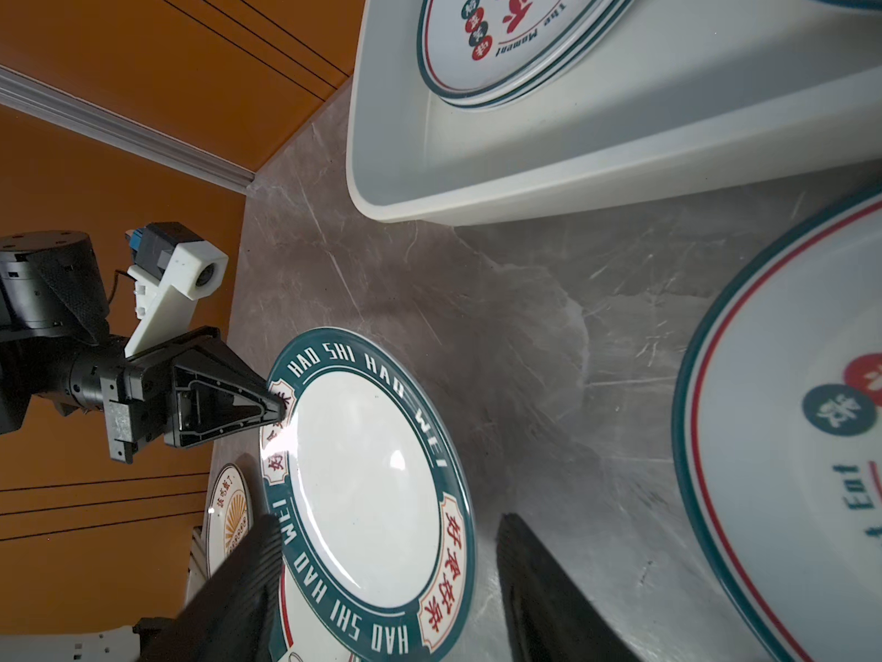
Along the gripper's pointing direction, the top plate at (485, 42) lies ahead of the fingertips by 0.289m.
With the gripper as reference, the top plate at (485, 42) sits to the right.
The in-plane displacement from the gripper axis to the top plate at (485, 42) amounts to 0.081m right and 0.139m up.
